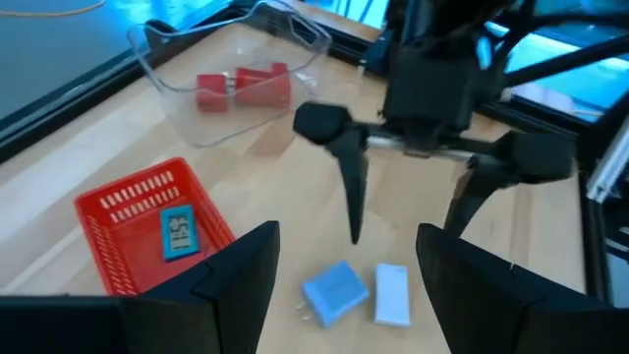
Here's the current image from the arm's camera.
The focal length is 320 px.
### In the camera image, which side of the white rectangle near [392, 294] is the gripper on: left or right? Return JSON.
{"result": "left"}

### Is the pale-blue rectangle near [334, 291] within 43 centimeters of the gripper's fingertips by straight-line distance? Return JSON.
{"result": true}

